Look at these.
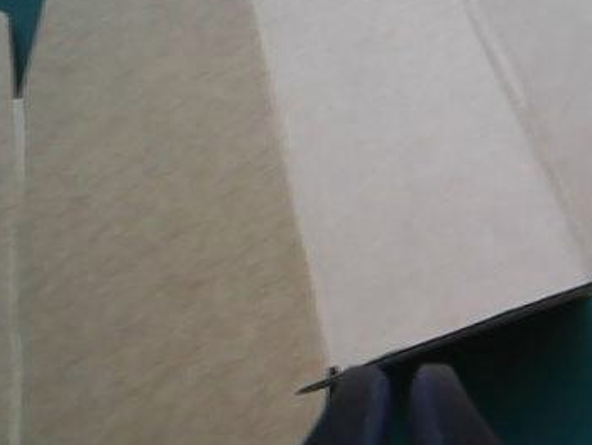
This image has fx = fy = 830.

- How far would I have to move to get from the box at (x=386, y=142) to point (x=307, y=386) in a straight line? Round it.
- 11 centimeters
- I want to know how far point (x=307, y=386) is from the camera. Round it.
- 32 centimeters
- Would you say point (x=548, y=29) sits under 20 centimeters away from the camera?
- nope
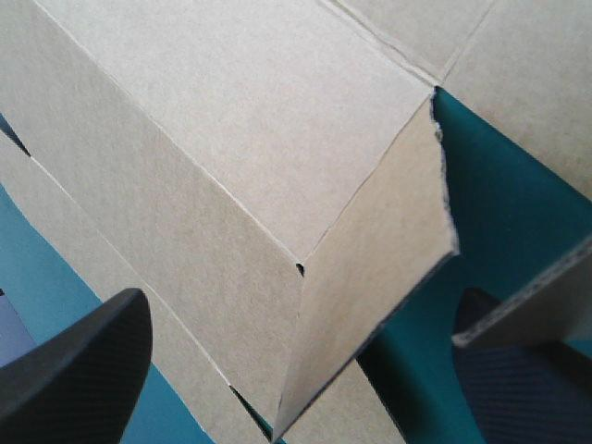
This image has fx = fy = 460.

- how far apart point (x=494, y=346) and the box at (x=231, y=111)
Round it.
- 16 centimeters
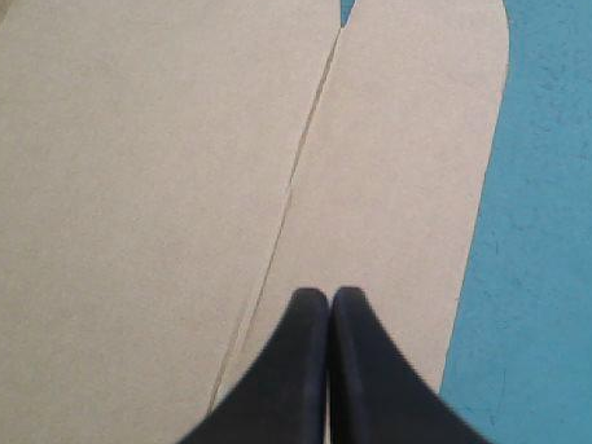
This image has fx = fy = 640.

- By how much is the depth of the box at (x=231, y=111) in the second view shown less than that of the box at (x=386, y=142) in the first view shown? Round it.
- 14 centimeters
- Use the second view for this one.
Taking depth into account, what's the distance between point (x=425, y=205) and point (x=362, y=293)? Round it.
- 3 centimeters
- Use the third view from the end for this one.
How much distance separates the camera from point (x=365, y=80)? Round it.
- 38 centimeters
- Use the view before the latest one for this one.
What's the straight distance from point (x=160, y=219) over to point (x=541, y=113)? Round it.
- 23 centimeters
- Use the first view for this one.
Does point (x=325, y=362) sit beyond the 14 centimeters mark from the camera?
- yep
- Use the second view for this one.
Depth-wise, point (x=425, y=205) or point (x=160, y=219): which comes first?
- point (x=425, y=205)
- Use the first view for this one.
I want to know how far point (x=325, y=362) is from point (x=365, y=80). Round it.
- 13 centimeters
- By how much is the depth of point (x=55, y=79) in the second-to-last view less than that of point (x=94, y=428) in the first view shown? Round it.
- 5 centimeters
